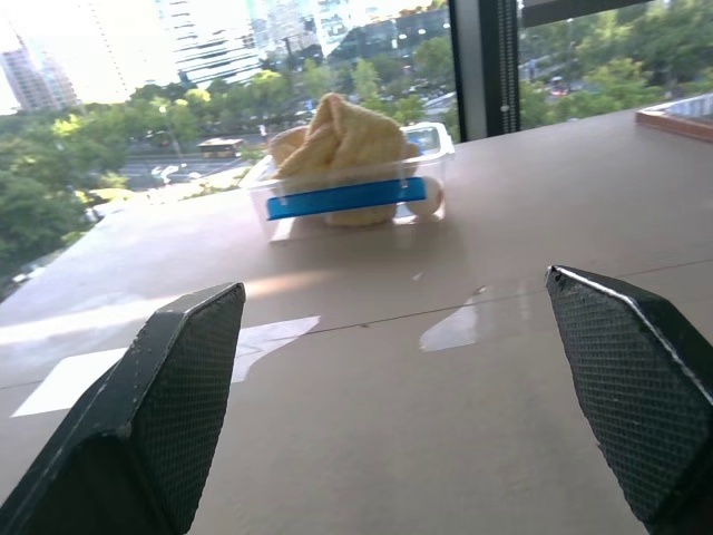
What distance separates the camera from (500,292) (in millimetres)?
293

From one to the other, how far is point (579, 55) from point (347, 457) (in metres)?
1.030

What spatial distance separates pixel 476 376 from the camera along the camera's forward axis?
0.759ft

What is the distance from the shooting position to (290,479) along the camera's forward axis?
0.196 metres

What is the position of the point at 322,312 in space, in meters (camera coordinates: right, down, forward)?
(-0.025, 0.030, 0.316)

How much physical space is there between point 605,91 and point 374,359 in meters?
0.986

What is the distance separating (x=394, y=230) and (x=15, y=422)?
12.63 inches

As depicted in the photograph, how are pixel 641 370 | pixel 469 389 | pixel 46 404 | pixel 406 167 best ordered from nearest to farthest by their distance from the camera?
pixel 641 370
pixel 469 389
pixel 46 404
pixel 406 167

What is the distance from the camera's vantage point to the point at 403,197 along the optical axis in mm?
415

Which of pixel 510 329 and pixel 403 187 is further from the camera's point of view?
pixel 403 187

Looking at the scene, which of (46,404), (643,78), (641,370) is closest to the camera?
(641,370)

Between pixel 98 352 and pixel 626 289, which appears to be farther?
pixel 98 352

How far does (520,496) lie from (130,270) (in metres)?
0.441

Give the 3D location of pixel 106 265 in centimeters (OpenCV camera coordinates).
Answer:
(-28.7, -0.6, 49.9)

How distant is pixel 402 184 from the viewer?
0.409m

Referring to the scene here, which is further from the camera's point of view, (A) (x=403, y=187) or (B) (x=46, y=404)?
(A) (x=403, y=187)

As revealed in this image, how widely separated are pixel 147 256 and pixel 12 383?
0.659 feet

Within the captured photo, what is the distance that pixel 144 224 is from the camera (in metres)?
0.613

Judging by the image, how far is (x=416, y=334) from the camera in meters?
0.273

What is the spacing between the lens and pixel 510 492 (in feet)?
0.558

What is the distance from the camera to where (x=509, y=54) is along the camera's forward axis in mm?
929

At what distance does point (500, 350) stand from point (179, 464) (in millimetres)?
208

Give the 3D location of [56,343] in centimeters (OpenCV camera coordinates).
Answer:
(-25.0, 6.1, 36.1)
